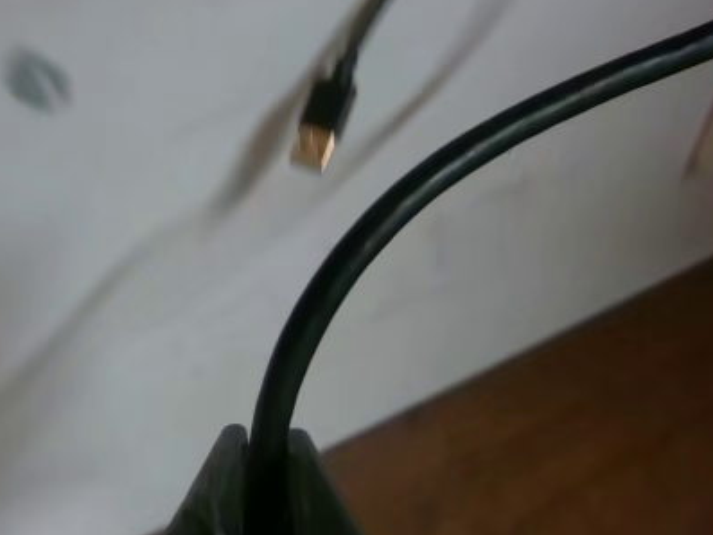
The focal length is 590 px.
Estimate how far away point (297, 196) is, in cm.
26.4
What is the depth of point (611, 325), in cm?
45.9
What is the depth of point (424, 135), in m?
0.272
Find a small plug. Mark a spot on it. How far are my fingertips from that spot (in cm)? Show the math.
Where the fingertips would meet: at (272, 457), depth ≈ 9.5 cm
Small plug: at (333, 94), depth ≈ 22.9 cm
Ahead = object depth - fingertip depth = 22.9 - 9.5 = 13.4 cm
Right of the fingertips ≈ 2.4 cm
Down from the fingertips ≈ -9.4 cm
Distance = √(ahead² + right² + down²) = √(13.4² + 2.4² + (-9.4)²) = 16.5 cm
